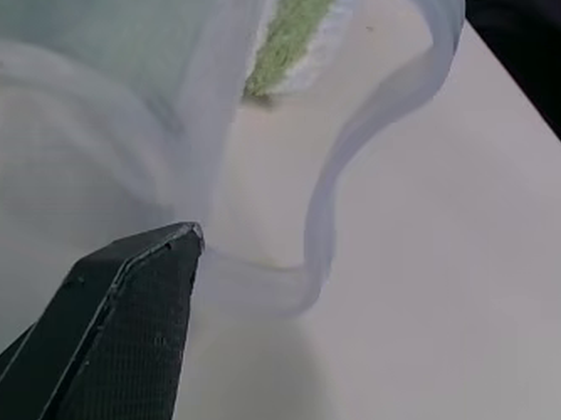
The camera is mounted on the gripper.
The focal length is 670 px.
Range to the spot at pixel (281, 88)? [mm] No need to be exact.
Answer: 212 mm.
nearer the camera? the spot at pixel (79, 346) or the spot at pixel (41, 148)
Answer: The spot at pixel (79, 346).
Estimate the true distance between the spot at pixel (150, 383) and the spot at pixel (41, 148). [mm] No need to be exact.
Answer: 93 mm.
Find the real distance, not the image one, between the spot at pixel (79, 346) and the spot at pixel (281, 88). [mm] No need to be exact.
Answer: 157 mm.
